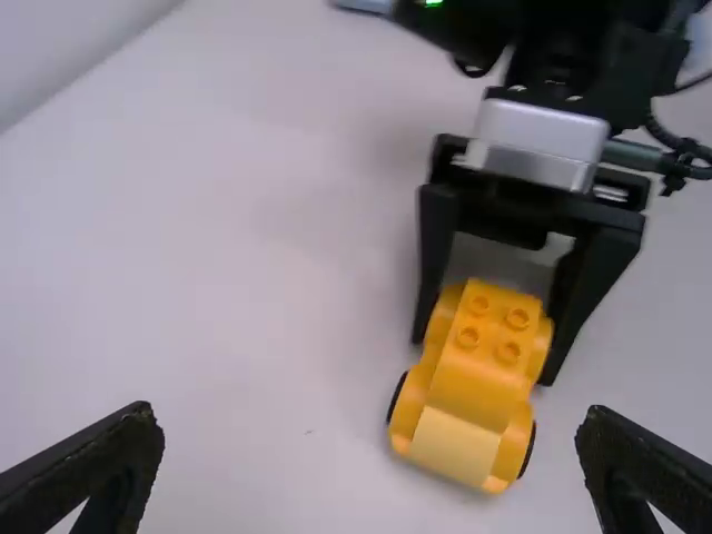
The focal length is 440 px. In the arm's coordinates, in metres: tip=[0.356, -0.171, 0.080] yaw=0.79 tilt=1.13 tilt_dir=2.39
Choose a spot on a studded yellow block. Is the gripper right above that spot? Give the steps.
Studded yellow block: at (461, 423)
Going straight down, the gripper lands at: (383, 517)
Error right in the image ≈ 0.033 m
Error up in the image ≈ 0.027 m
Image right, in the arm's axes = (cos(yaw), sin(yaw)) = (cos(0.79), sin(0.79)) = (0.704, 0.710)
Image up, in the arm's axes = (-sin(yaw), cos(yaw)) = (-0.710, 0.704)
Move = error right · image right + error up · image up = 0.033 · (0.704, 0.710) + 0.027 · (-0.710, 0.704) = (0.004, 0.042) m
Goal = tip + move = (0.356, -0.171) + (0.004, 0.042) = (0.360, -0.129) m
Distance to move = √(0.004² + 0.042²) = 0.042 m
Lined up (within 0.02 m)? 0.042 ≥ 0.02, so no
